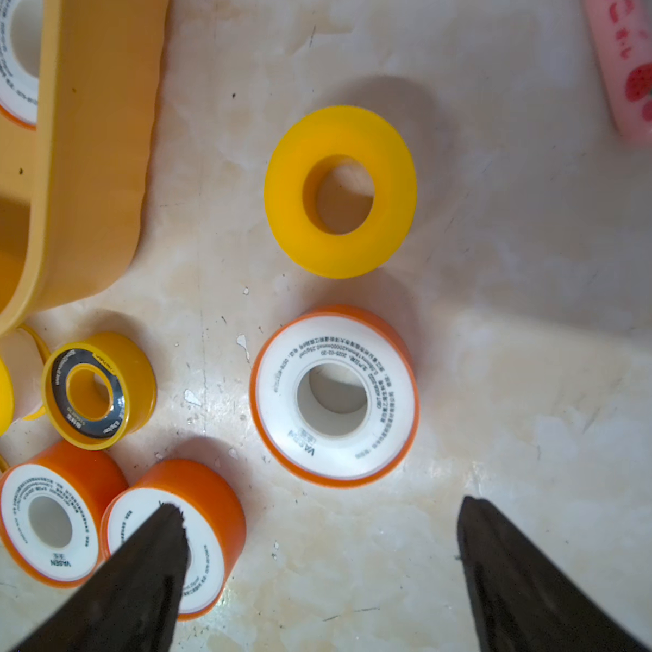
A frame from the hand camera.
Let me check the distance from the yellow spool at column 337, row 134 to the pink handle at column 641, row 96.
Approximately 10.3 cm.
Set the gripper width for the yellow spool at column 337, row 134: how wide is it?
Approximately 5.8 cm.
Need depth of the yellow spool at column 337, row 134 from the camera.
Approximately 13.4 cm.
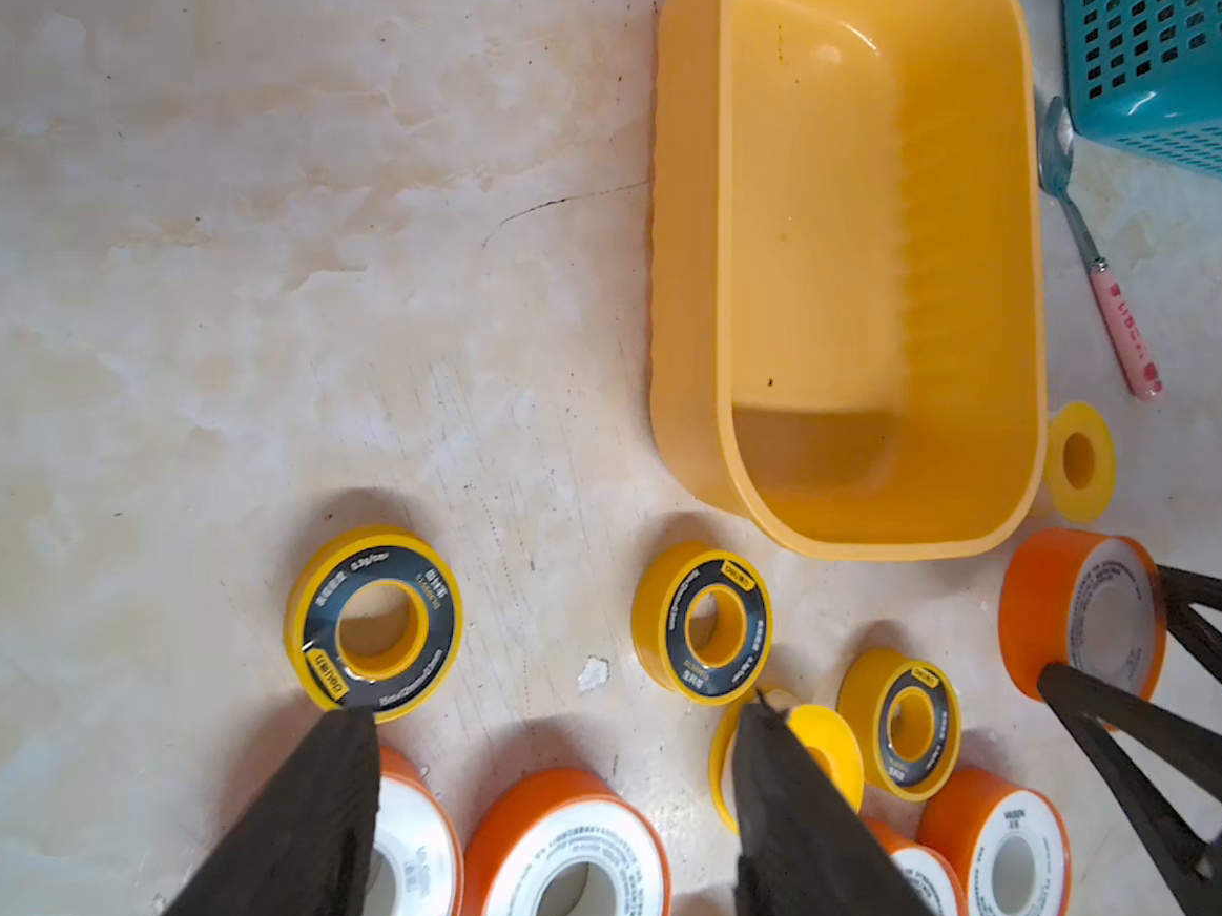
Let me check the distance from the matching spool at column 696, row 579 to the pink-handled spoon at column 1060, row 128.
Approximately 32.8 cm.
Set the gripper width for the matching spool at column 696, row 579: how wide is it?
Approximately 5.8 cm.
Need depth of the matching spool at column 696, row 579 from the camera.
Approximately 26.6 cm.
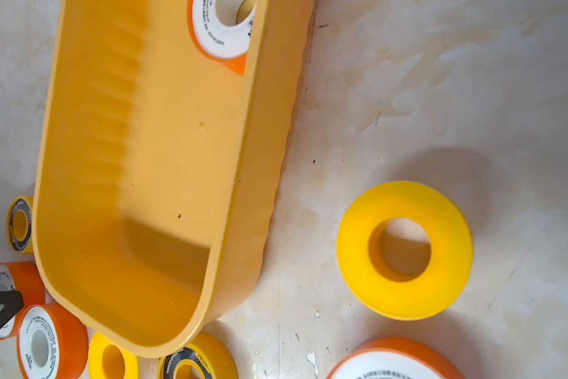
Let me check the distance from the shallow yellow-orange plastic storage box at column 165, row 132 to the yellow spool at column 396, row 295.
Approximately 20.4 cm.
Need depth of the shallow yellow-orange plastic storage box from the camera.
Approximately 28.3 cm.
